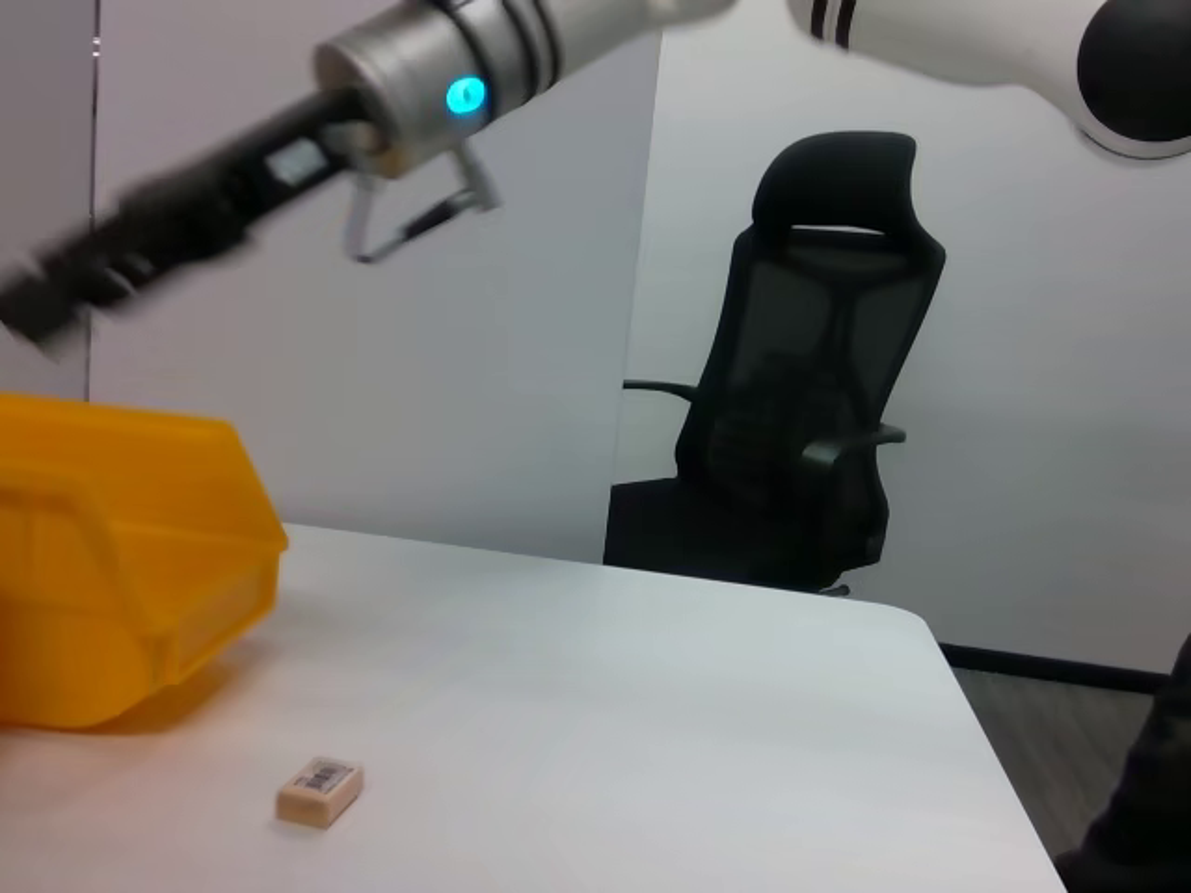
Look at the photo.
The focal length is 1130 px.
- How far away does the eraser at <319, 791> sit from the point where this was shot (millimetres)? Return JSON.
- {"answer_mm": 438}
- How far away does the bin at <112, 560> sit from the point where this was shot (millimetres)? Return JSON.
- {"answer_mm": 457}
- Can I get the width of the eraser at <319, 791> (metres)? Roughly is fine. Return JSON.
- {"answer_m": 0.02}
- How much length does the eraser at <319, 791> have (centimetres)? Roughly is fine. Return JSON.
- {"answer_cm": 3}
